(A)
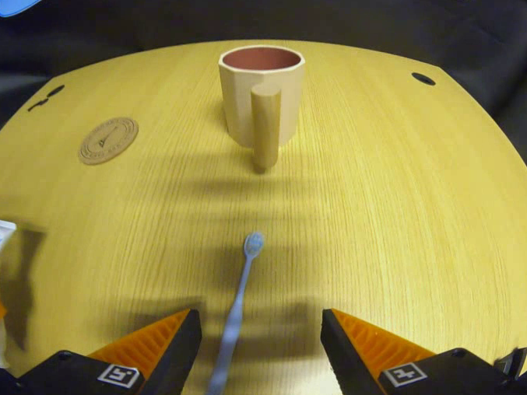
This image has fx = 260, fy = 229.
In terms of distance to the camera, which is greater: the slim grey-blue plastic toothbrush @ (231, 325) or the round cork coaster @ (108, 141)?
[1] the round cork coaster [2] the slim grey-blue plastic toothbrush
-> [1]
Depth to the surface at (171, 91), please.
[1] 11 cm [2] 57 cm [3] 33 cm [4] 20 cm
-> [3]
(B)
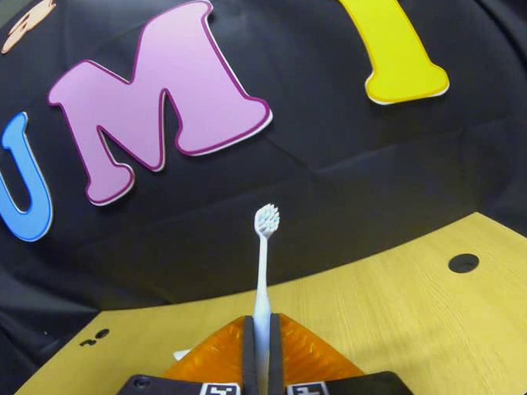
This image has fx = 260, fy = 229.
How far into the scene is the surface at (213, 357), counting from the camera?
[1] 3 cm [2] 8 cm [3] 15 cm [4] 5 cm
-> [2]
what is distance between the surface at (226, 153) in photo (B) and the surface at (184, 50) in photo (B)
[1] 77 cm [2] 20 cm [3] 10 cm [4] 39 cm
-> [2]
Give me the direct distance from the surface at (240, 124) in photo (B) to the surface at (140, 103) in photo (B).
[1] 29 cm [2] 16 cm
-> [2]
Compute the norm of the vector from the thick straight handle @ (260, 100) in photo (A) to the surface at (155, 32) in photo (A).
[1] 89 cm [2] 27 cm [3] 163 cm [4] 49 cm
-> [4]
